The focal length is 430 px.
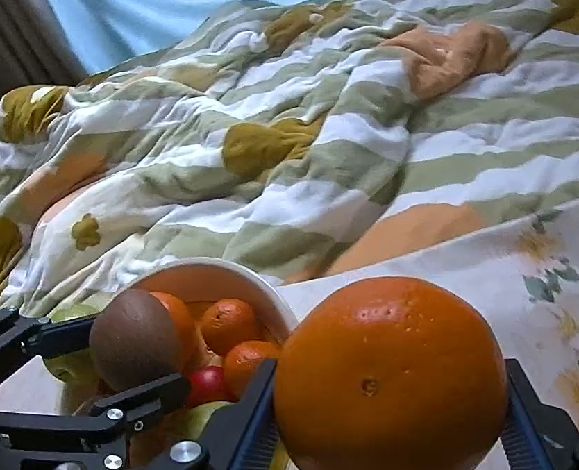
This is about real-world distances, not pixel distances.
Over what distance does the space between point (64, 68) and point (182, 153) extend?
3.102 ft

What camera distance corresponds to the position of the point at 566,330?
7.69 inches

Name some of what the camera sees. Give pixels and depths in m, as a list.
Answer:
- bowl (276, 301): 0.240 m
- kiwi (137, 339): 0.206 m
- rumpled green-striped quilt (318, 135): 0.597 m

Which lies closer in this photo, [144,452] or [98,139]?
[144,452]

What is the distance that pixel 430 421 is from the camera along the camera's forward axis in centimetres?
7.6

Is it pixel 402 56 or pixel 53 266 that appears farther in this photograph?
pixel 53 266

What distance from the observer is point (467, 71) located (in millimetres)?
639

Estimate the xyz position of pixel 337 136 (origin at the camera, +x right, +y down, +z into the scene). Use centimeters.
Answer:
(6.1, -13.1, 55.7)

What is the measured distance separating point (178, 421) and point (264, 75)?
2.674 feet

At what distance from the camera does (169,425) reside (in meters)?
0.204

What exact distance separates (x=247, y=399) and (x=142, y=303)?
0.468ft

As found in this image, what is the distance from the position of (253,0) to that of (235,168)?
76.0 centimetres

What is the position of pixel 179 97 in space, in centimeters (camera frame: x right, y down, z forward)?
(-23.9, -28.3, 84.4)

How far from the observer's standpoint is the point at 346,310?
97 mm

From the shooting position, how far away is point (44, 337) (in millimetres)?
204

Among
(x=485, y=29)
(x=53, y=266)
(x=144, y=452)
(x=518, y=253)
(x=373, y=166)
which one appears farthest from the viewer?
(x=53, y=266)

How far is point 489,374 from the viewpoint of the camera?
8.0cm

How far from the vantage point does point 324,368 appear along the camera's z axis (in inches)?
3.57
